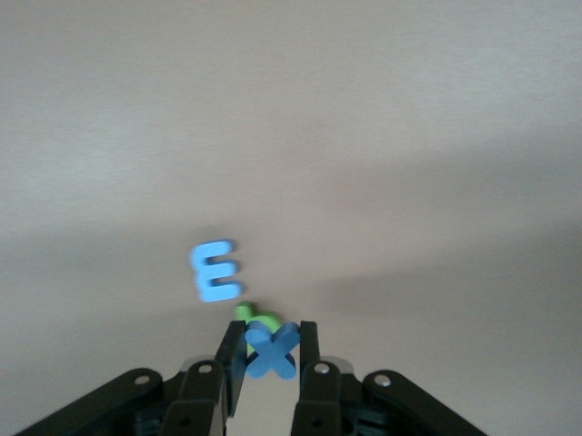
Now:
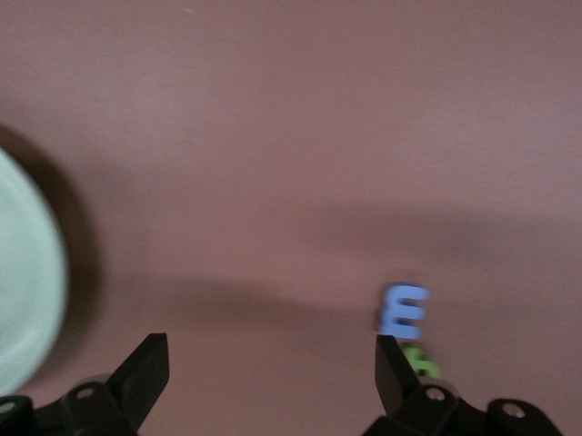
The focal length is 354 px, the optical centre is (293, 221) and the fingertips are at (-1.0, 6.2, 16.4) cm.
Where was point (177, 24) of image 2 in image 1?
out of view
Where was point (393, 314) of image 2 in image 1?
[205, 277]
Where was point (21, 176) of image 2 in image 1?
out of view
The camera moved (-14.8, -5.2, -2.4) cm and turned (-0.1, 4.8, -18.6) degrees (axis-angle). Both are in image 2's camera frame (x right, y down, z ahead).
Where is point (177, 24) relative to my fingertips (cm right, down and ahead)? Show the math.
Same point in image 1: out of view, so can't triangulate
Estimated depth ≈ 21.0 cm
Right of the camera ≈ -7.0 cm
Down from the camera ≈ -11.8 cm
From the fingertips = (right, down, depth) − fingertips = (-7.0, -11.8, 21.0) − (-1.0, 6.2, 16.4) = (-6.0, -18.0, 4.6) cm
Between the fingers? no
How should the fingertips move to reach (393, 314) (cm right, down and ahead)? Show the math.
Same point in image 1: (205, 277)
Lens distortion: small
With the camera's turn undone = (205, 277) rotated by (0.1, -4.8, 18.6) degrees = (160, 241)
Disparity in x = 160 − 393 = -233 px
Pixels from centre = 160 − 293 = -133 px
Depth = (focal length × move right − pixels from centre × move ahead) / disparity = (354 × (-14.8) − (-133) × (-2.4)) / (-233) = (-5239.2 − 319.2) / (-233) = -5558.4 / (-233) = 23.9 cm
Right of the camera = (x − centre x) × depth / focal length = (393 − 293) × 23.9 / 354 = 6.8 cm
Down from the camera = (y − centre y) × depth / focal length = (314 − 221) × 23.9 / 354 = 6.3 cm
From the fingertips = (right, down, depth) − fingertips = (6.8, 6.3, 23.9) − (-1.0, 6.2, 16.4) = (7.8, 0.1, 7.5) cm
Between the fingers? no
